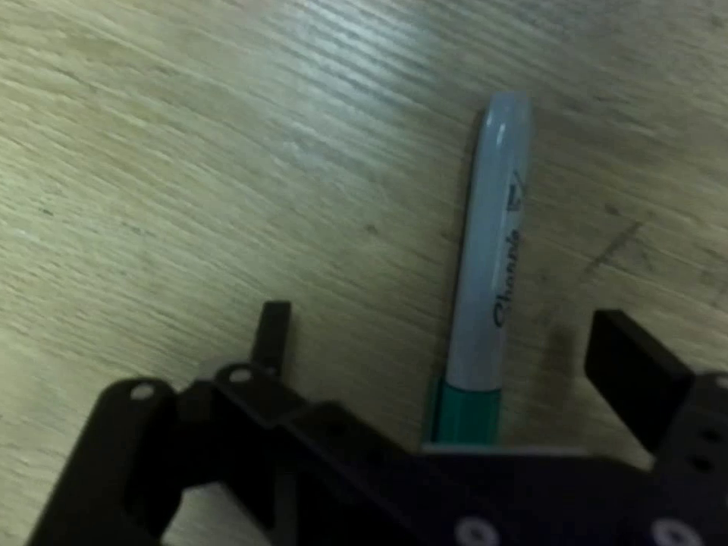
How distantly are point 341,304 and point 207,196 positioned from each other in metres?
0.056

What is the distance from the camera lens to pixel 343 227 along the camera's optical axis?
0.179 meters

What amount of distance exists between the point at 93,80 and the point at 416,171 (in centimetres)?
10.8

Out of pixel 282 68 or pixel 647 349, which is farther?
pixel 282 68

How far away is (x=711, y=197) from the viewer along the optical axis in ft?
0.582

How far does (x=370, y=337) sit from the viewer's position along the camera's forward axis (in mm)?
183

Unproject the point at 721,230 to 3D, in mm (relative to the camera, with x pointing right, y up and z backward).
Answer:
(109, 13, -179)

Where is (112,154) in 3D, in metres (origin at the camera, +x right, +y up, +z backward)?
(-0.082, 0.039, -0.176)

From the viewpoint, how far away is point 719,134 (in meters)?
0.175

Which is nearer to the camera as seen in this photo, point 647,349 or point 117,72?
point 647,349

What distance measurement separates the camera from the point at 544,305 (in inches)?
7.14

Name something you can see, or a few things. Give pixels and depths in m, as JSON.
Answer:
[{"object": "marker", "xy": [488, 258], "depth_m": 0.166}]

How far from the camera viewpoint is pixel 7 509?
0.622 feet

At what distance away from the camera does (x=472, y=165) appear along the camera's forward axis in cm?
17.6

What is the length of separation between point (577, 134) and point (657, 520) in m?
0.128

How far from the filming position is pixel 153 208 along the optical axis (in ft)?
0.584

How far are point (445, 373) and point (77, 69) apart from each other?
0.499 ft
